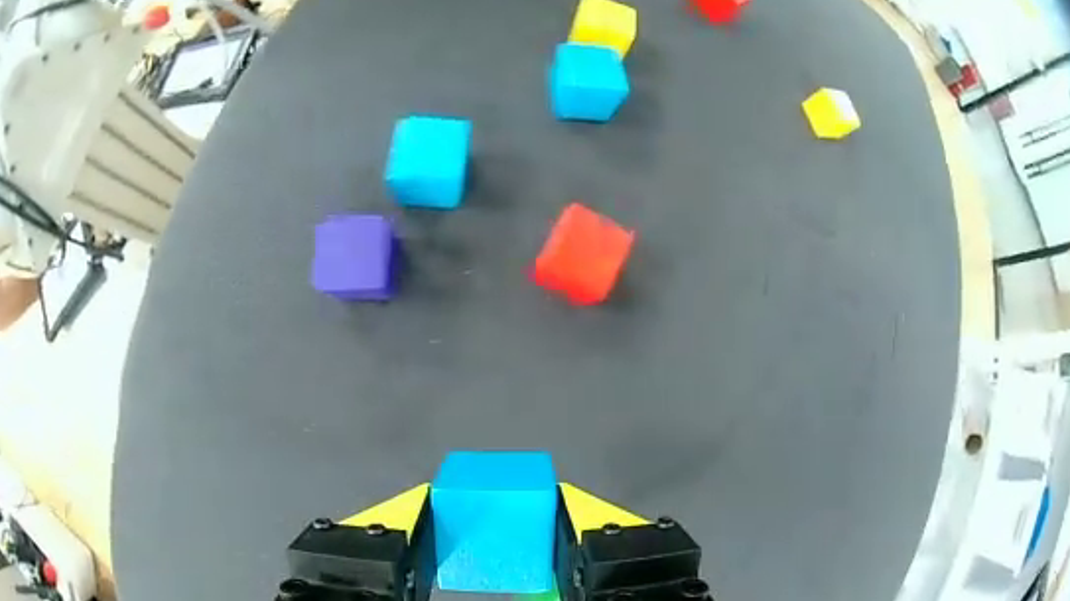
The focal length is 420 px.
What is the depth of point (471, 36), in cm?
19.1
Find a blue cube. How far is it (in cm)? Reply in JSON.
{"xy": [428, 156], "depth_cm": 15.5}
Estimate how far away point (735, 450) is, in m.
0.195
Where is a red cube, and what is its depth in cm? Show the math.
Location: (582, 259)
Edges: (548, 237), (617, 274)
Apparent size = √((617 − 548)² + (274 − 237)²) = 78 px
Physical size ≈ 3.1 cm
Distance = focal length × physical size ÷ apparent size = 420 × 3.1 ÷ 78 = 16.7 cm
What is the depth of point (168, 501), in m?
0.163
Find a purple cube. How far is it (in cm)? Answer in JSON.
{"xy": [353, 263], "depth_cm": 15.1}
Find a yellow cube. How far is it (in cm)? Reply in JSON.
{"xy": [603, 22], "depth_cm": 16.9}
